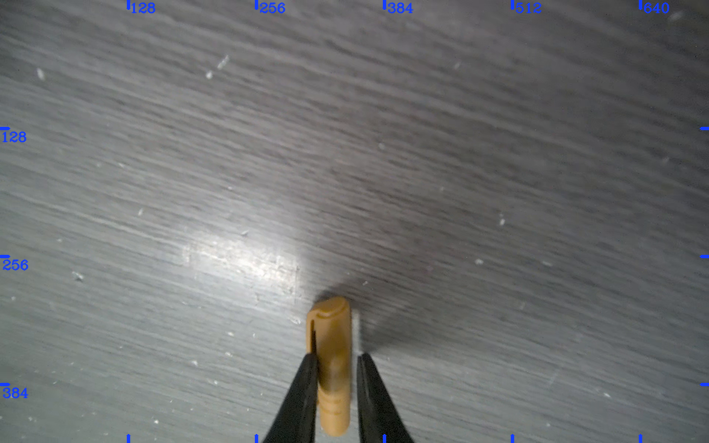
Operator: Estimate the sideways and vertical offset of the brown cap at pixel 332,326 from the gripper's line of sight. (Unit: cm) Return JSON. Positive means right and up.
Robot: {"right_cm": -0.1, "up_cm": 1.8}
